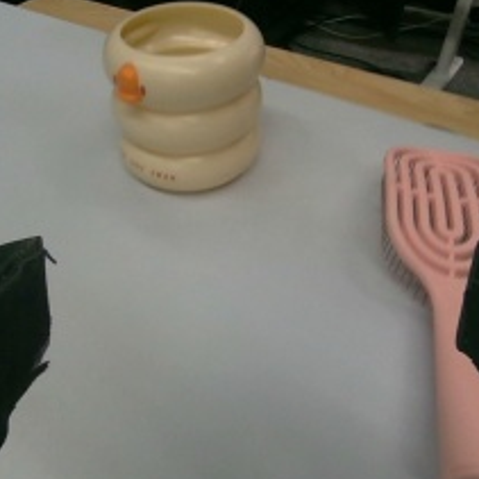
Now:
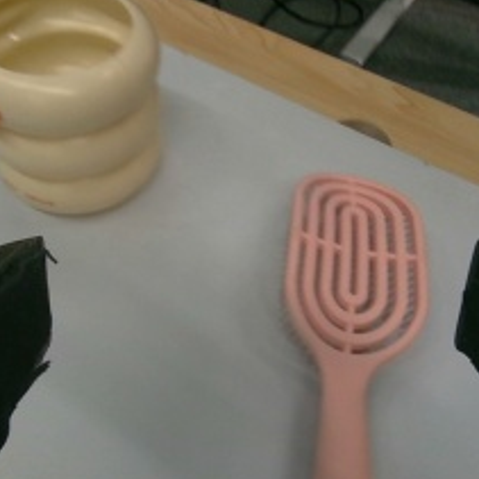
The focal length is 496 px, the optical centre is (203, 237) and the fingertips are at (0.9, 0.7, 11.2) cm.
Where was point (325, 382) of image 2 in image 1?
[435, 306]
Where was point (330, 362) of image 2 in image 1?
[437, 285]
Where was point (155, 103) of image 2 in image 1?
[257, 95]
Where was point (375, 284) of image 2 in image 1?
[470, 223]
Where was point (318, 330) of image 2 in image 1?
[424, 257]
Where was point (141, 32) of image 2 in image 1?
[252, 33]
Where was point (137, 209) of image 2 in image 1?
[240, 189]
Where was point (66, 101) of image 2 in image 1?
[195, 78]
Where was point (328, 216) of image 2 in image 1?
[417, 174]
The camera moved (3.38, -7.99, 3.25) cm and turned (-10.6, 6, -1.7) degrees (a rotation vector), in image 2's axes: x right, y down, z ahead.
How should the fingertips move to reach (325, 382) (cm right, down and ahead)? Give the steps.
In image 1: (435, 306)
Lens distortion: small
Corrected for the turn = (435, 306) rotated by (10.6, -6, 1.7) degrees = (372, 219)
Disparity in y = 219 - 382 = -163 px
Pixels from centre = 219 - 237 = -18 px
Depth = (focal length * move down - pixels from centre * move ahead) / disparity = (496 * (-7.99) - (-18) * 3.25) / (-163) = (-3963.04 - (-58.5)) / (-163) = -3904.54 / (-163) = 24.0 cm
Right of the camera = (x - centre x) * depth / focal length = (325 - 203) * 24.0 / 496 = 5.9 cm
Down from the camera = (y - centre y) * depth / focal length = (382 - 237) * 24.0 / 496 = 7.0 cm
Offset = (right, down, depth) - fingertips = (5.9, 7.0, 24.0) - (0.9, 0.7, 11.2) = (5.0, 6.3, 12.8) cm
Would closing now pinch that exact spot? no
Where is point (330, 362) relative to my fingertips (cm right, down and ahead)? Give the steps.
In image 1: (437, 285)
Lens distortion: small
Corrected for the turn = (437, 285) rotated by (10.6, -6, 1.7) degrees = (376, 199)
Disparity in y = 199 - 362 = -163 px
Pixels from centre = 199 - 237 = -38 px
Depth = (focal length * move down - pixels from centre * move ahead) / disparity = (496 * (-7.99) - (-38) * 3.25) / (-163) = (-3963.04 - (-123.5)) / (-163) = -3839.54 / (-163) = 23.6 cm
Right of the camera = (x - centre x) * depth / focal length = (330 - 203) * 23.6 / 496 = 6.0 cm
Down from the camera = (y - centre y) * depth / focal length = (362 - 237) * 23.6 / 496 = 5.9 cm
Offset = (right, down, depth) - fingertips = (6.0, 5.9, 23.6) - (0.9, 0.7, 11.2) = (5.1, 5.2, 12.4) cm
Would closing now pinch that exact spot? no
